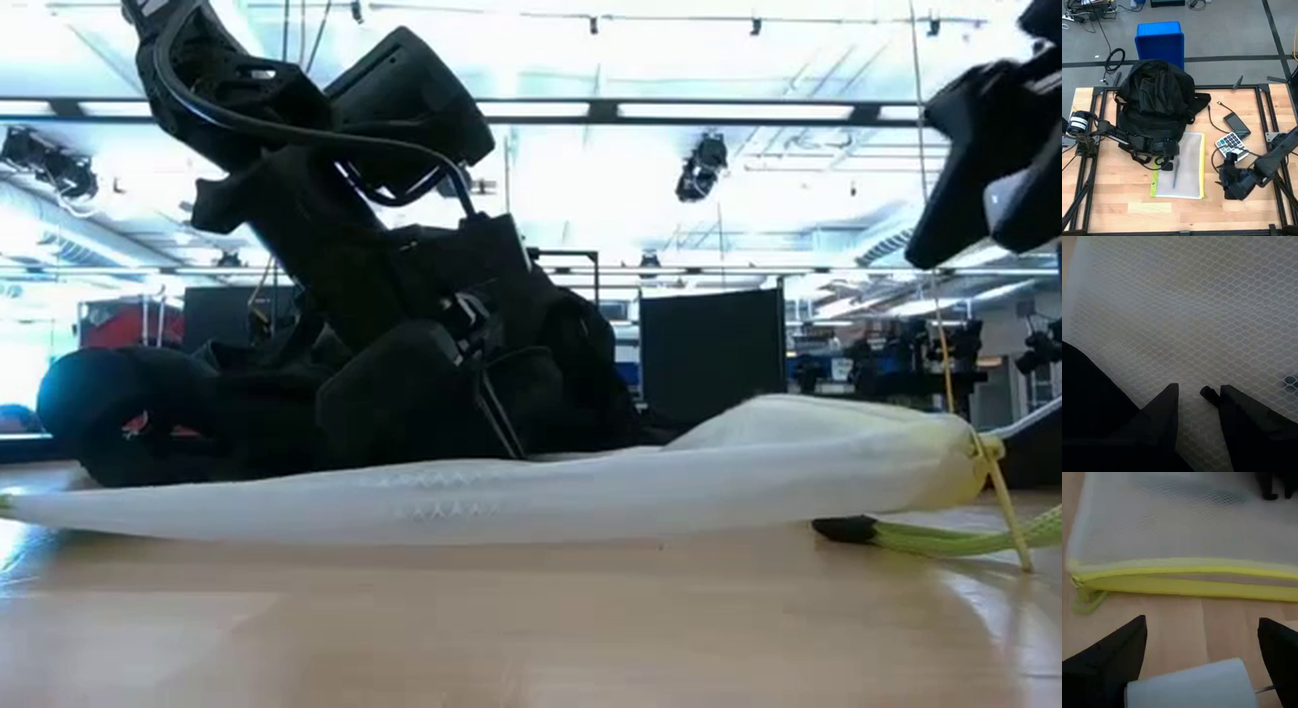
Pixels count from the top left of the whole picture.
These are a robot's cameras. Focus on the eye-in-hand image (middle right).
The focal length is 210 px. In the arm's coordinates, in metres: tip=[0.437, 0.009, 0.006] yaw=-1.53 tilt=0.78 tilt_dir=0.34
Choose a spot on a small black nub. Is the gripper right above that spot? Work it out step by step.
Small black nub: pixel (1209, 393)
Where the gripper would land: (1195, 394)
Error right in the picture ~ 0.007 m
Error up in the picture ~ 0.000 m
Picture right, in the arm's axes = (cos(yaw), sin(yaw)) = (cos(-1.53), sin(-1.53)) = (0.041, -0.999)
Picture up, in the arm's axes = (-sin(yaw), cos(yaw)) = (0.999, 0.041)
Move = error right * picture right + error up * picture up = 0.007 * (0.041, -0.999) + 0.000 * (0.999, 0.041) = (0.000, -0.007) m
Goal = tip + move = (0.437, 0.009) + (0.000, -0.007) = (0.437, 0.002) m
Length of the move = sqrt(0.000**2 + (-0.007)**2) = 0.007 m
Lined up (within 0.02 m)? 0.007 < 0.02, so yes
